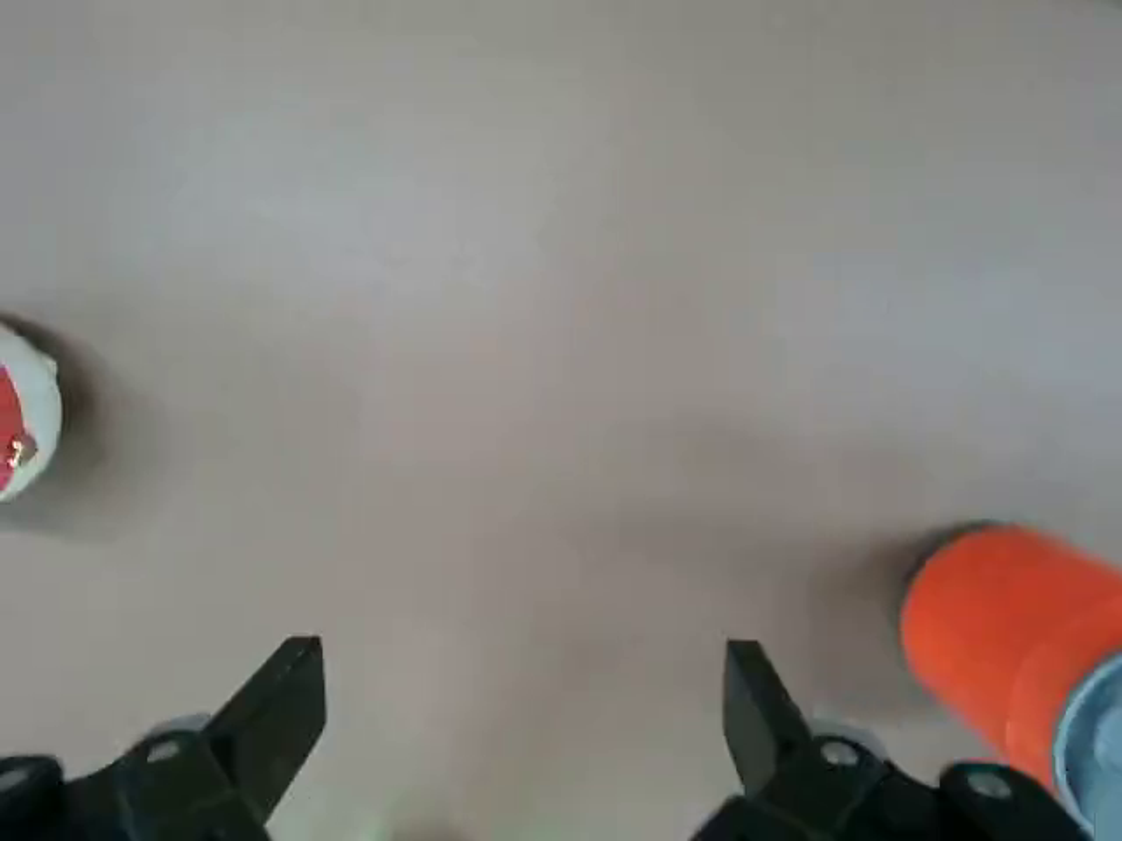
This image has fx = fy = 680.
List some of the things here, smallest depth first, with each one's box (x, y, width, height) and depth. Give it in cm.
orange cylindrical container: [901, 524, 221, 266], 50.5 cm
red and white object: [0, 326, 63, 175], 55.2 cm

